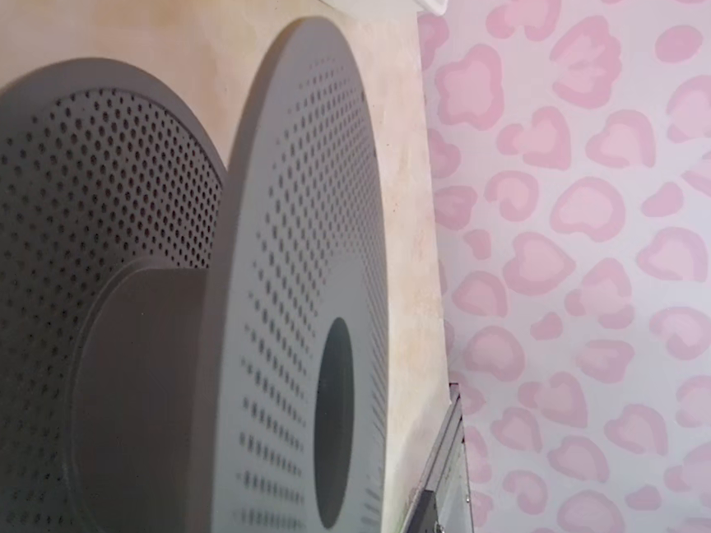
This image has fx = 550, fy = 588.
How far is point (440, 25) located from point (494, 312) (inches)?
13.3 inches
How much is the distance from point (676, 83) to point (628, 0) (inches)?
3.7 inches
Tell me how far it is between point (550, 145) and point (269, 159). I need it in inches.
26.3 inches
Point (440, 25) and point (206, 94): which is further from the camera?
Point (440, 25)
Is point (550, 145) or is point (269, 159) the farther one from the camera?
Point (550, 145)
